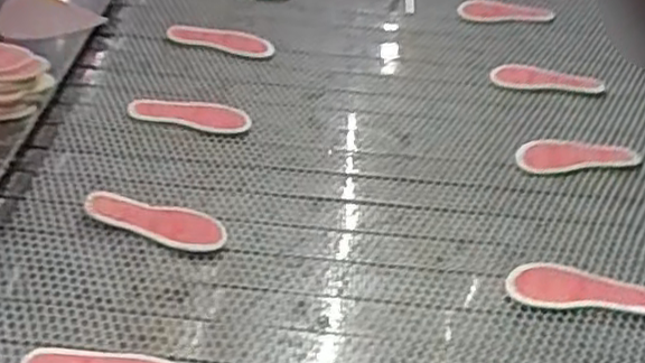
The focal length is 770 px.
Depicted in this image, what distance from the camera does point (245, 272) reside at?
1101 mm

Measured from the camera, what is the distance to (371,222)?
3.913 feet

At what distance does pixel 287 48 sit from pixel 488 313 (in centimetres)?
68.4

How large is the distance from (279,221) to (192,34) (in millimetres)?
463

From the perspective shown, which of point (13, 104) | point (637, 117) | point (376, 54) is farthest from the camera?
point (376, 54)

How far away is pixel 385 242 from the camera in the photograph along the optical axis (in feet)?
3.822

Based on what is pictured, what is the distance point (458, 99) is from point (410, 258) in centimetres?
40.5

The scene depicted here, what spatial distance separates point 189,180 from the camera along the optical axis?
122.8cm

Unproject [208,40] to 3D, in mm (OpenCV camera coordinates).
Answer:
(-216, -267, 1458)

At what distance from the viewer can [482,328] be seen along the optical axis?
105.1cm

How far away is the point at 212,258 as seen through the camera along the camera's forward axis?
43.94 inches

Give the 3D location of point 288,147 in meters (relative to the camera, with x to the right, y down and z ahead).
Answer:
(-0.057, -0.057, 1.285)

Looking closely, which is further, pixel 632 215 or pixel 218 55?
pixel 218 55

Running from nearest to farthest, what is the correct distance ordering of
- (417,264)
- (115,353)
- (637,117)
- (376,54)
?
(115,353), (417,264), (637,117), (376,54)

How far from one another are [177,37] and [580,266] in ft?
2.756

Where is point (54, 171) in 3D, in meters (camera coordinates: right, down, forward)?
(-0.430, -0.015, 1.226)

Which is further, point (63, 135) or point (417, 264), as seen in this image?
point (63, 135)

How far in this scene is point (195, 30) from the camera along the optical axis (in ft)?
4.673

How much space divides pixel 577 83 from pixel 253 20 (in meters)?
0.623

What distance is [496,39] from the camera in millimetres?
1501

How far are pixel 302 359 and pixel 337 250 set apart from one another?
7.83 inches

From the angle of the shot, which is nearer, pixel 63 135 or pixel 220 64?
pixel 63 135

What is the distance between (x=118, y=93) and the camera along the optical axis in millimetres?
1423
